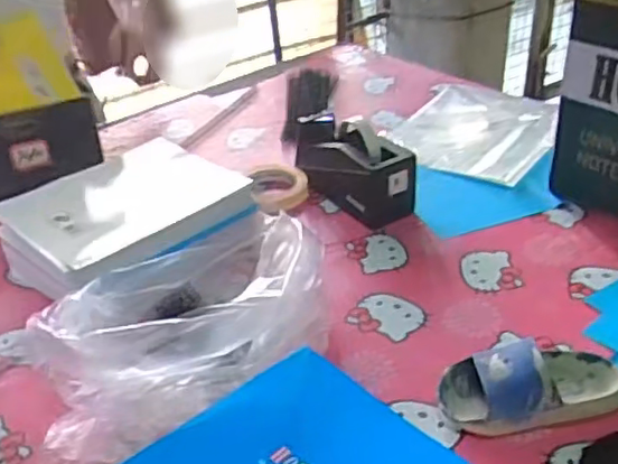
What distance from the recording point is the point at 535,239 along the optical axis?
934mm

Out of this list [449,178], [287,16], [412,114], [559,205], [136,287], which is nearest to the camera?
[136,287]

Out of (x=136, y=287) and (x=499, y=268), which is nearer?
(x=136, y=287)

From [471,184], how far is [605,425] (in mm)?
493

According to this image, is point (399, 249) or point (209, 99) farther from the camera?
point (209, 99)

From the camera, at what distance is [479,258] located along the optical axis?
0.90 m

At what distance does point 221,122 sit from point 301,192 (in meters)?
0.33

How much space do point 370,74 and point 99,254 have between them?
81.7cm

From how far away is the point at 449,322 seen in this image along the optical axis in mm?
792

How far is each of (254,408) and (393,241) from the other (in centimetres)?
37.6

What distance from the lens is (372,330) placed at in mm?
784

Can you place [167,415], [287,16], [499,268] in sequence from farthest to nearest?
[287,16] → [499,268] → [167,415]

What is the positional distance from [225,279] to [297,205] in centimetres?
25.9

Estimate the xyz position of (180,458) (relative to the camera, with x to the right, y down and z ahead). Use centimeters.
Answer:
(-10.5, 18.6, 57.6)

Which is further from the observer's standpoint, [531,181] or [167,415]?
[531,181]

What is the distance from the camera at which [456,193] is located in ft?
3.47

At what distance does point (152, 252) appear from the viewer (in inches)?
30.45

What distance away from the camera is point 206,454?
0.58 metres

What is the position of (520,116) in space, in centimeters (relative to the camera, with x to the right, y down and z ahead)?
(38.6, -21.2, 128.4)

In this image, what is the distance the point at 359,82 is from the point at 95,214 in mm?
712

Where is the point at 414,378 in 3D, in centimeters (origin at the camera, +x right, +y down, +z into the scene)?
(11.0, 15.2, 72.8)

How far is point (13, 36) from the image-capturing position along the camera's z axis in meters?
1.02

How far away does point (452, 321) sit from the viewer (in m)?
0.79
